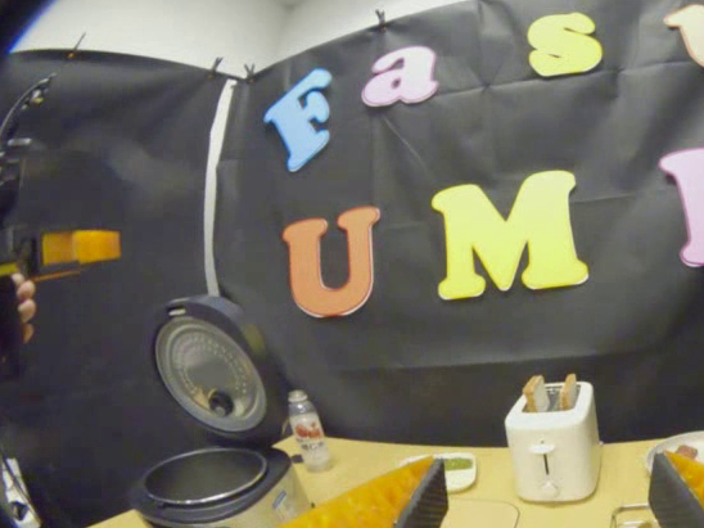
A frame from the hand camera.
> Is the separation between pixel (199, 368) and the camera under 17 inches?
No
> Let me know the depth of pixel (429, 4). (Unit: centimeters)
121.1 centimeters
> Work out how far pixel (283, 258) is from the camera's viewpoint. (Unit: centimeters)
121.1 centimeters
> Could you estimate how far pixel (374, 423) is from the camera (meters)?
1.040 meters
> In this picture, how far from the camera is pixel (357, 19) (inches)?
58.6 inches
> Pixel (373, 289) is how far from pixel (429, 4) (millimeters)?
1137 millimeters
